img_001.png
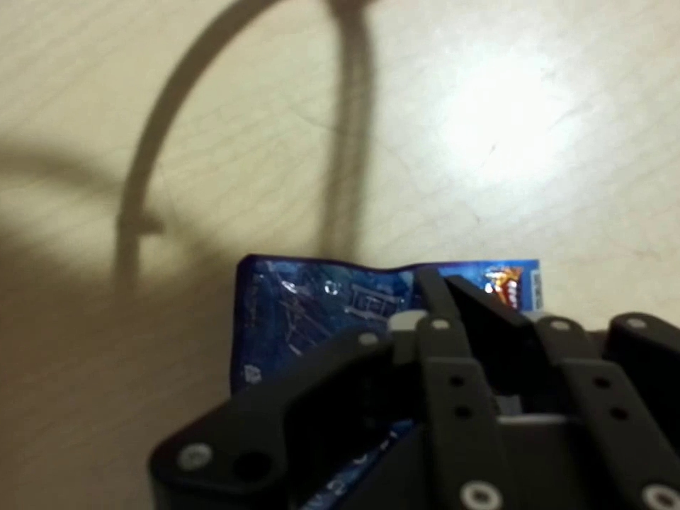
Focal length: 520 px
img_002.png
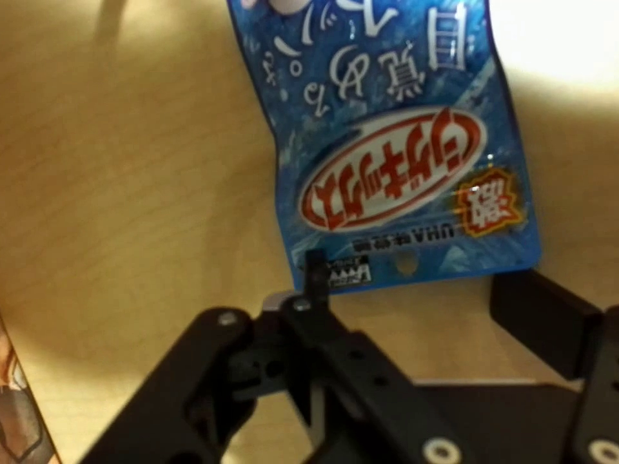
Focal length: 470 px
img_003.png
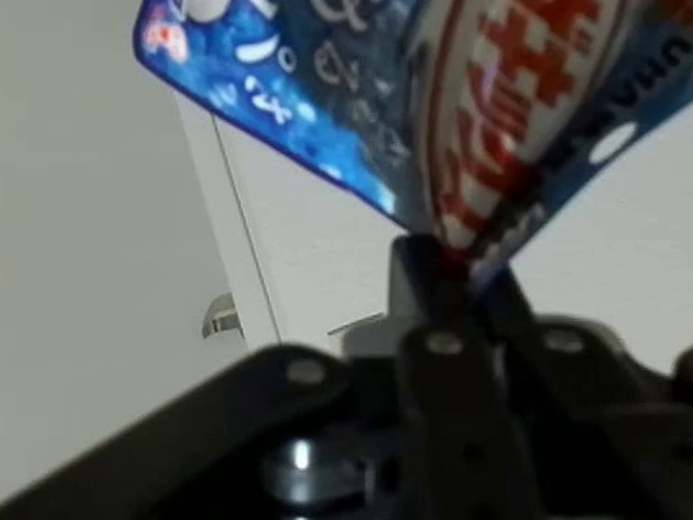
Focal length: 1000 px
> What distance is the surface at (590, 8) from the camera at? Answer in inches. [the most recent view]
Measured from the camera, the surface at (590, 8) is 5.1 inches away.
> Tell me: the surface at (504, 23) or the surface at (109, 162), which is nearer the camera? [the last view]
Of the surface at (109, 162) and the surface at (504, 23), the one nearer the lens is the surface at (504, 23).
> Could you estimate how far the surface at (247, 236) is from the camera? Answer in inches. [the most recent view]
From the lens, the surface at (247, 236) is about 51.9 inches away.
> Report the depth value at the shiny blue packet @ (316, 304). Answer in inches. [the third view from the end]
The range from the camera to the shiny blue packet @ (316, 304) is 7.2 inches.
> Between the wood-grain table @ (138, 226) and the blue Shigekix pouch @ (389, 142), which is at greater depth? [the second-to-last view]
Comparing how far the wood-grain table @ (138, 226) and the blue Shigekix pouch @ (389, 142) are from the camera, the farther is the wood-grain table.
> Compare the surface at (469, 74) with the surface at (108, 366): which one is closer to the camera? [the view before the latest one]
In the comparison between the surface at (469, 74) and the surface at (108, 366), the closer to the camera is the surface at (469, 74).
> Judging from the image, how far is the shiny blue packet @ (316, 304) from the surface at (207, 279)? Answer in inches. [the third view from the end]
The estimated distance from the surface at (207, 279) to the shiny blue packet @ (316, 304) is 1.8 inches.
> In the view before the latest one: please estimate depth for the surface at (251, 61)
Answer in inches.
Seen from the camera, the surface at (251, 61) lies at a depth of 6.5 inches.
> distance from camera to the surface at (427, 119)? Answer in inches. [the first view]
The surface at (427, 119) sits 6.9 inches from the camera.
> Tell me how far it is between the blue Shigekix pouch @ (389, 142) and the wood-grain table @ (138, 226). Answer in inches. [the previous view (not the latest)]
The Euclidean distance from the blue Shigekix pouch @ (389, 142) to the wood-grain table @ (138, 226) measures 4.4 inches.
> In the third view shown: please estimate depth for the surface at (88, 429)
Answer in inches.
The depth at the surface at (88, 429) is 70.3 inches.
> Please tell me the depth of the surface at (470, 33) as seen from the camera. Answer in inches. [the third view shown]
As far as I can tell, the surface at (470, 33) is 5.3 inches from the camera.
